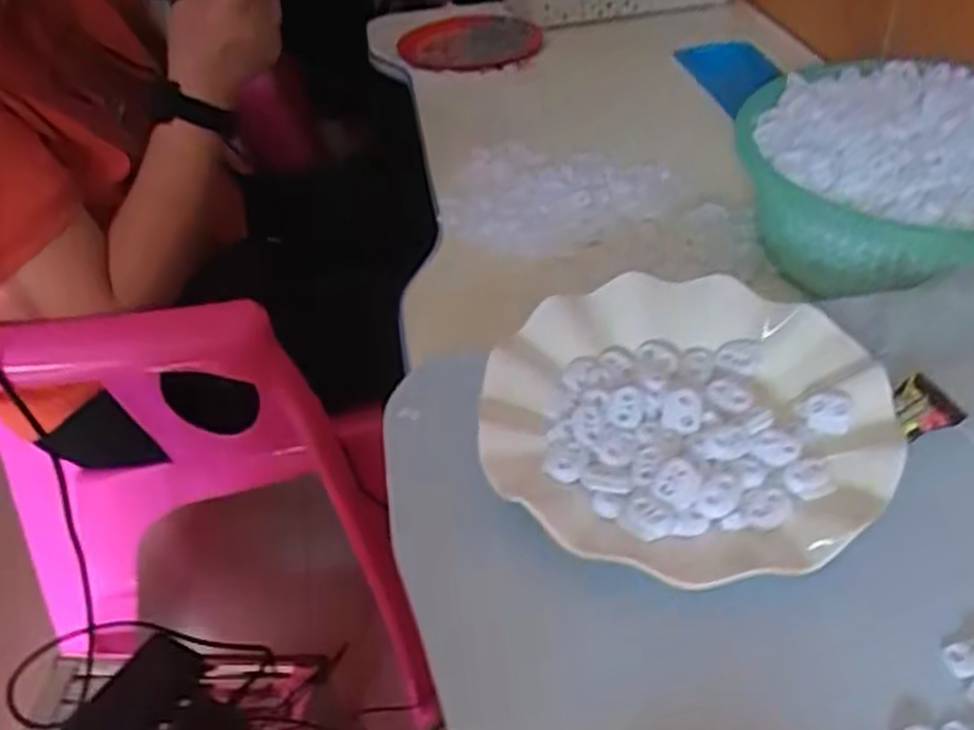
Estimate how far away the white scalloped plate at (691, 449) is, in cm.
38.6
